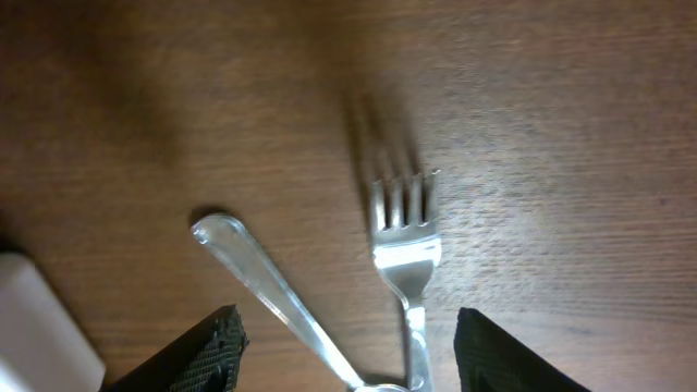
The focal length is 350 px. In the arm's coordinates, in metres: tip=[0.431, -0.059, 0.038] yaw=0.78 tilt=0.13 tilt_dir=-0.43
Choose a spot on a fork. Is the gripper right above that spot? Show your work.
Fork: pixel (405, 237)
Where the gripper would land: (340, 222)
Gap right in the picture ≈ 0.026 m
Gap up in the picture ≈ -0.006 m
Picture right, in the arm's axes = (cos(yaw), sin(yaw)) = (cos(0.78), sin(0.78)) = (0.711, 0.703)
Picture up, in the arm's axes = (-sin(yaw), cos(yaw)) = (-0.703, 0.711)
Move = gap right * picture right + gap up * picture up = 0.026 * (0.711, 0.703) + (-0.006) * (-0.703, 0.711) = (0.023, 0.014) m
New position = tip + move = (0.431, -0.059) + (0.023, 0.014) = (0.454, -0.045) m
Distance to move = sqrt(0.023^2 + 0.014^2) = 0.027 m
Lined up (within 0.02 m)? 0.027 >= 0.02, so no
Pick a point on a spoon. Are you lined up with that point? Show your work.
Spoon: pixel (219, 230)
Where the gripper would land: (340, 222)
Gap right in the picture ≈ -0.045 m
Gap up in the picture ≈ -0.003 m
Picture right, in the arm's axes = (cos(yaw), sin(yaw)) = (cos(0.78), sin(0.78)) = (0.711, 0.703)
Picture up, in the arm's axes = (-sin(yaw), cos(yaw)) = (-0.703, 0.711)
Move = gap right * picture right + gap up * picture up = -0.045 * (0.711, 0.703) + (-0.003) * (-0.703, 0.711) = (-0.030, -0.034) m
New position = tip + move = (0.431, -0.059) + (-0.030, -0.034) = (0.401, -0.093) m
Distance to move = sqrt((-0.030)^2 + (-0.034)^2) = 0.045 m
Lined up (within 0.02 m)? 0.045 >= 0.02, so no
